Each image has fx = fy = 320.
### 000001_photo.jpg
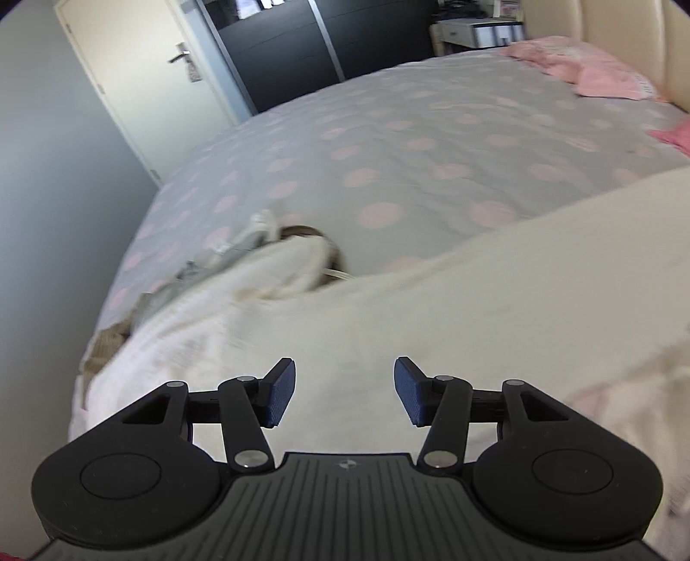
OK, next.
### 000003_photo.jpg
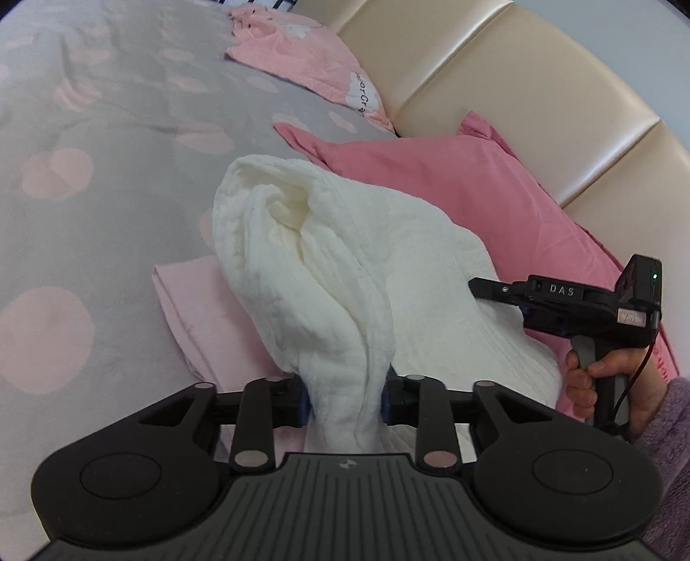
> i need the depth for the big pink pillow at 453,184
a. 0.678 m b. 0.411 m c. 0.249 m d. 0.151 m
b. 0.411 m
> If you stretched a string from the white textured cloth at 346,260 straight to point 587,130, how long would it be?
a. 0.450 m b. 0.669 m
b. 0.669 m
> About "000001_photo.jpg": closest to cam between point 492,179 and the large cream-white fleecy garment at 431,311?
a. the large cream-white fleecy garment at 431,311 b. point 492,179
a. the large cream-white fleecy garment at 431,311
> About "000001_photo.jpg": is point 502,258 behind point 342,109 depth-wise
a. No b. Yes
a. No
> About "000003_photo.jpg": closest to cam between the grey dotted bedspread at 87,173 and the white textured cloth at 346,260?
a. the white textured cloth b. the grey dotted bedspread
a. the white textured cloth
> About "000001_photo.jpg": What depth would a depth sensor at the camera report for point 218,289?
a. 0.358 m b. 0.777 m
a. 0.358 m
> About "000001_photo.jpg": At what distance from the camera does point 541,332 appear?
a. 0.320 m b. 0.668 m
a. 0.320 m
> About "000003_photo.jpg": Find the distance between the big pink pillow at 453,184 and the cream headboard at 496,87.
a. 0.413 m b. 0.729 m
a. 0.413 m
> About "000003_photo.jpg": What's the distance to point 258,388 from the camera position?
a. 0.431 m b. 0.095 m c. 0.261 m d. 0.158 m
b. 0.095 m
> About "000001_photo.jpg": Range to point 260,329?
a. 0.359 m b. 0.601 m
a. 0.359 m
